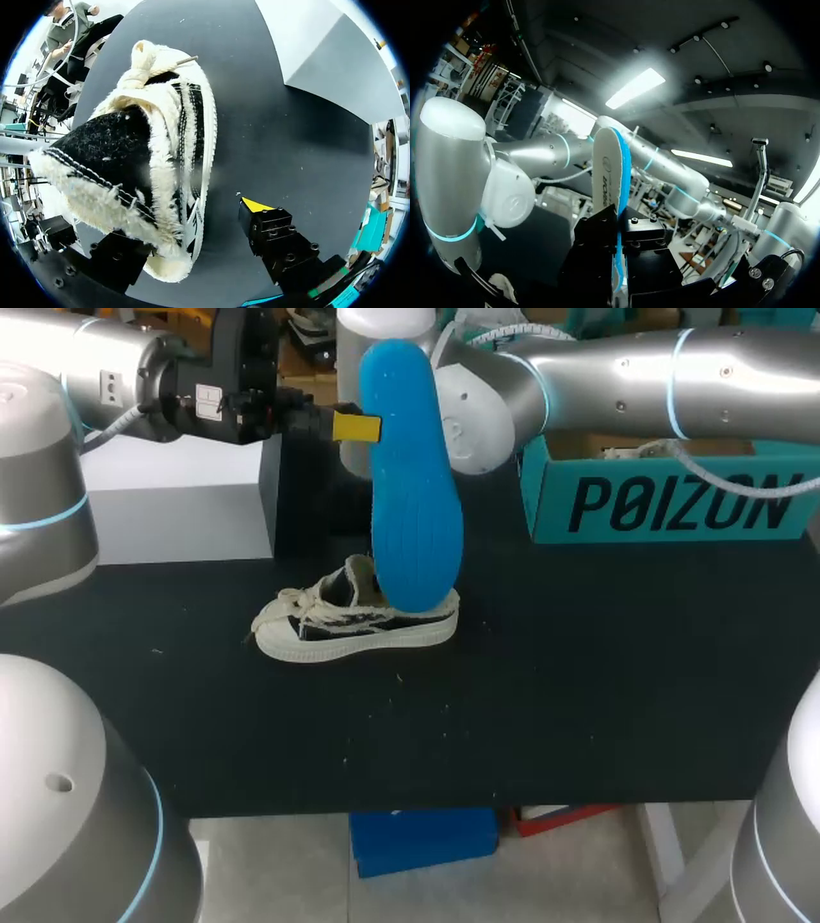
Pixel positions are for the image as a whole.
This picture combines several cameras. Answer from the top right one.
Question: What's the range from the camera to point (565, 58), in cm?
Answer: 276.5 centimeters.

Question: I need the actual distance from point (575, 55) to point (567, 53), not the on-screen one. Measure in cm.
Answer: Estimated: 28.0 centimeters.

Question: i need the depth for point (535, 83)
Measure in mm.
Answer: The camera is 3694 millimeters from point (535, 83).

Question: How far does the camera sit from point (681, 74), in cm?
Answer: Looks like 179.4 centimeters.

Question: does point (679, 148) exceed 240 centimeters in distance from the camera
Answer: yes

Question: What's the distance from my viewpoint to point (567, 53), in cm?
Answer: About 252.8 centimeters from the camera.

